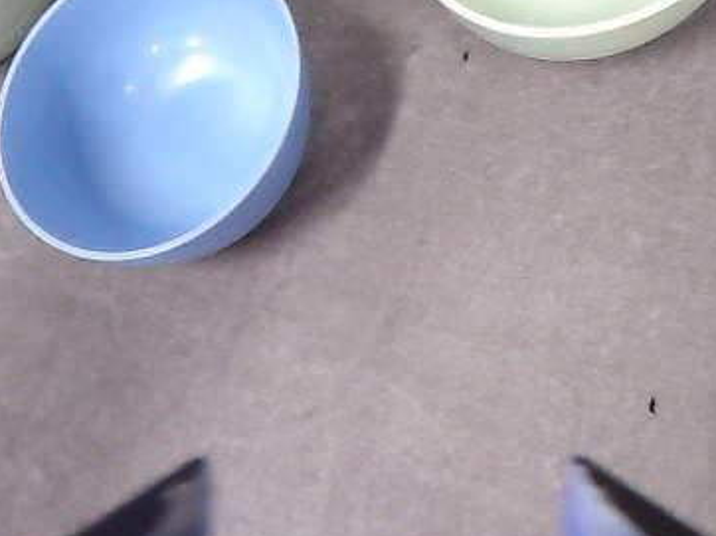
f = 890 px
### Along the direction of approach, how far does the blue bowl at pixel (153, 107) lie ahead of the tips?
12.1 in

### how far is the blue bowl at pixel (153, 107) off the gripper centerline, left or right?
4.4 in left

